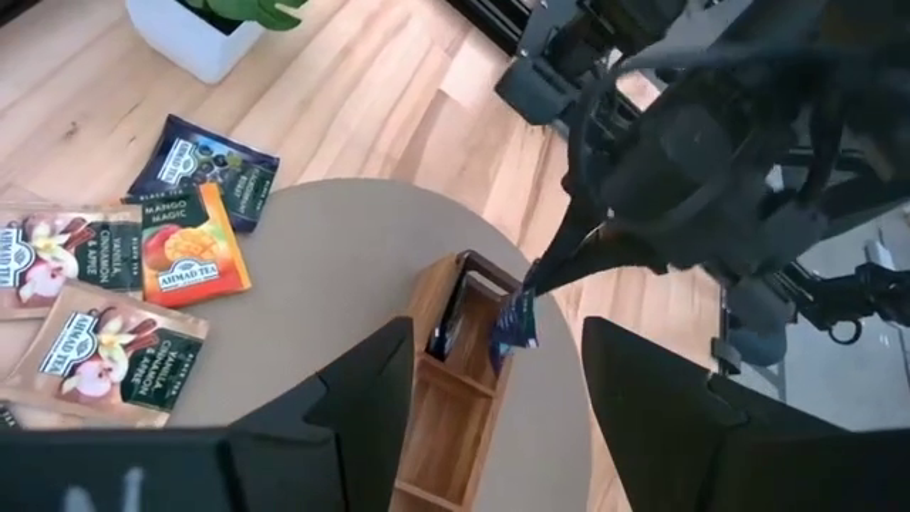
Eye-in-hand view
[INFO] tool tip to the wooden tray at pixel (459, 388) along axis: 19 centimetres
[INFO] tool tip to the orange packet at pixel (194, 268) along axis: 17 centimetres
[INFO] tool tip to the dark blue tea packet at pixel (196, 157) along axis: 22 centimetres
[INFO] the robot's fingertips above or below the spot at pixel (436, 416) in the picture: above
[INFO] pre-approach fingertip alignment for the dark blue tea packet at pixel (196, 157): left by 19 centimetres, up by 2 centimetres
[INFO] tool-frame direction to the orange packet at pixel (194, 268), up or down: down
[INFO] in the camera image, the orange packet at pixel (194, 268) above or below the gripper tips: above
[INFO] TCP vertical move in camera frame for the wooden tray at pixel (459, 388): down
